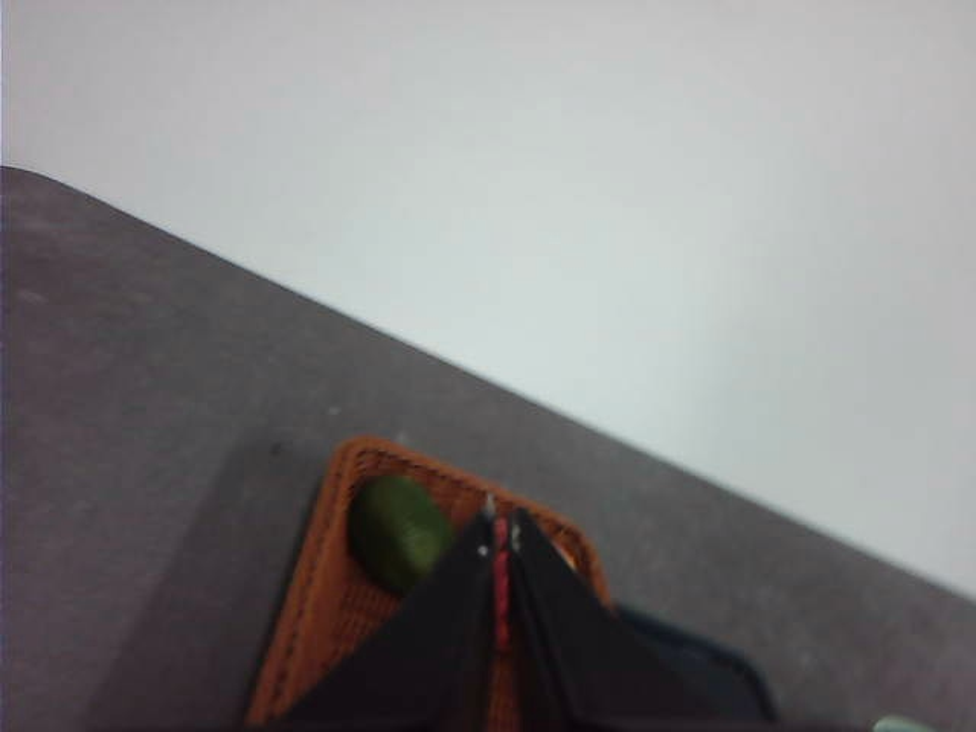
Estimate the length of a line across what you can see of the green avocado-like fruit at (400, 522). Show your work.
Real size ≈ 5.6 cm
Endpoints: (360, 560), (429, 497)
Size in the image = √((429 − 360)² + (560 − 497)²) = 93 px
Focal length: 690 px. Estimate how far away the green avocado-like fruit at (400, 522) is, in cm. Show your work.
Distance = focal length × real size ÷ size in the image = 690 × 5.6 ÷ 93 = 41.5 cm
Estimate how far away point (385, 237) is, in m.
0.730
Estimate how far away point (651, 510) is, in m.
0.745
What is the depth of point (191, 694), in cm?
33.2
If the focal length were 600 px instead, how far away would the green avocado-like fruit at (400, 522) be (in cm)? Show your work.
Distance = focal length × real size ÷ size in the image = 600 × 5.6 ÷ 93 = 36.1 cm
